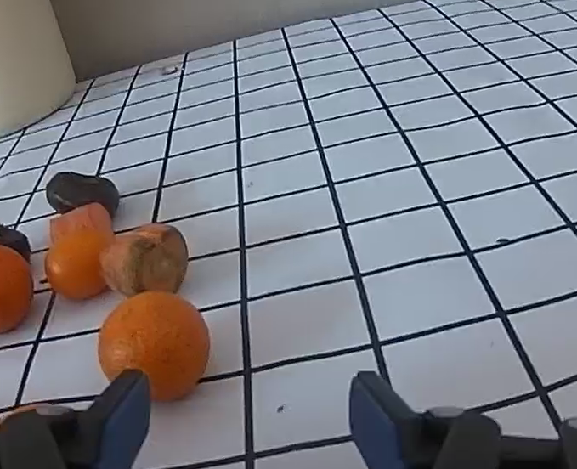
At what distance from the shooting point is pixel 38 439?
8.2 cm

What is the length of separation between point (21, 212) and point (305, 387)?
0.247m

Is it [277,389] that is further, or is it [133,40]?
[133,40]

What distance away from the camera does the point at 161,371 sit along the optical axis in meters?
0.203

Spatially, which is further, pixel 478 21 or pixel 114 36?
pixel 114 36

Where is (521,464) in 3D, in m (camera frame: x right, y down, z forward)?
(0.034, 0.034, 0.085)

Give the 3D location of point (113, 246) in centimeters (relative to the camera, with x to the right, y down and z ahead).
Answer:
(-7.2, 0.5, 25.4)

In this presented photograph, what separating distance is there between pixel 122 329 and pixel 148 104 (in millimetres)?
316

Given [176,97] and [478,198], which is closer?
[478,198]

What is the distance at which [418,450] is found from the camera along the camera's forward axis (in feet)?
0.303

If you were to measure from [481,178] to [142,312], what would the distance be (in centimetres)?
17.6

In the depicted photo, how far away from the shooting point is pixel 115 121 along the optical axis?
0.473 m

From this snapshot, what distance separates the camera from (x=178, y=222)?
0.323 metres

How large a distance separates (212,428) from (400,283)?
93mm

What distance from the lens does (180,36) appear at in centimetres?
59.3

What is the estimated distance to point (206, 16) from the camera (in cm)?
58.5

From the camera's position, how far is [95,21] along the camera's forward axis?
577 millimetres
